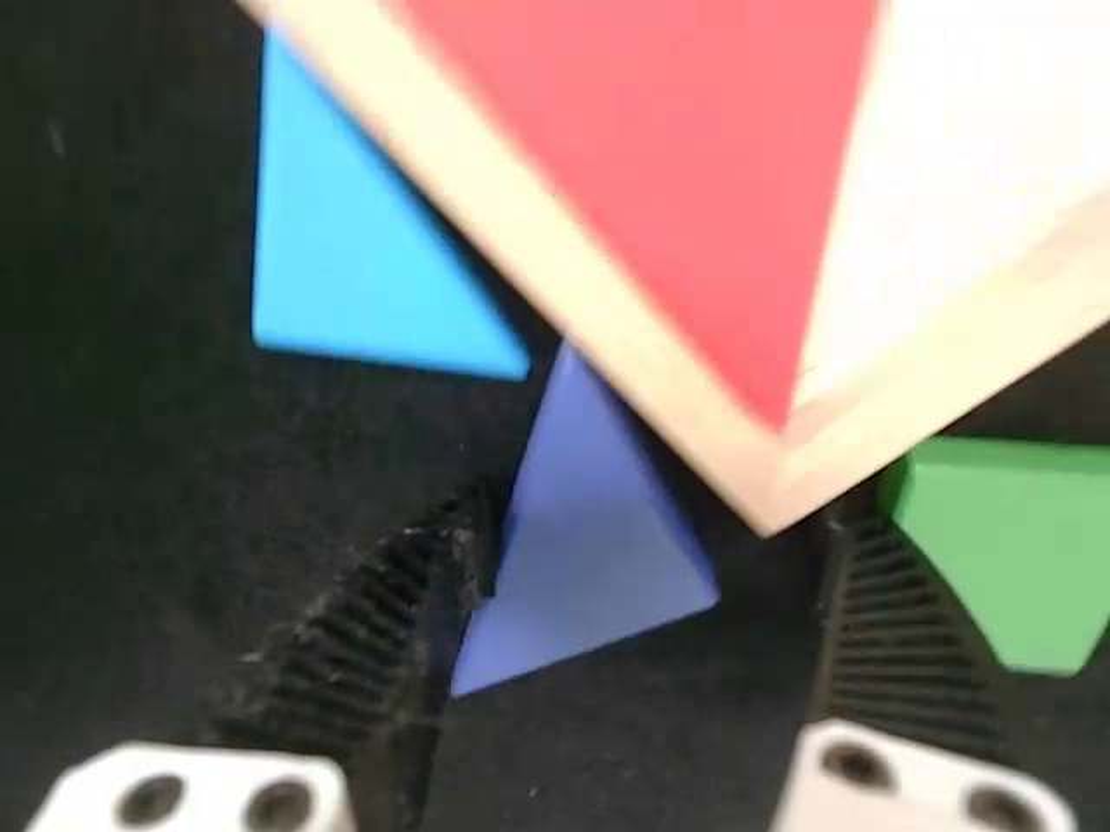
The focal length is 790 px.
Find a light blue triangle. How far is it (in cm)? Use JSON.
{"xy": [359, 278], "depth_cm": 9.9}
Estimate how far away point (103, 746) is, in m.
0.158
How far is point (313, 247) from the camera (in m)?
0.097
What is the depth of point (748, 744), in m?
0.148
